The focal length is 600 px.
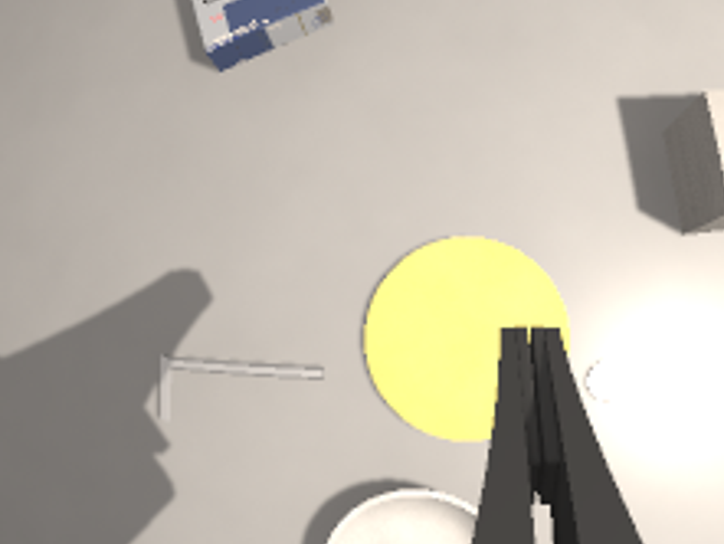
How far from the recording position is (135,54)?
0.32 meters

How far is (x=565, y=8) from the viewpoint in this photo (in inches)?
11.57

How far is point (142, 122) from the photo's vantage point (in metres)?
0.32

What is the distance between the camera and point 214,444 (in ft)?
0.95

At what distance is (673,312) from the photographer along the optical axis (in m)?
0.27
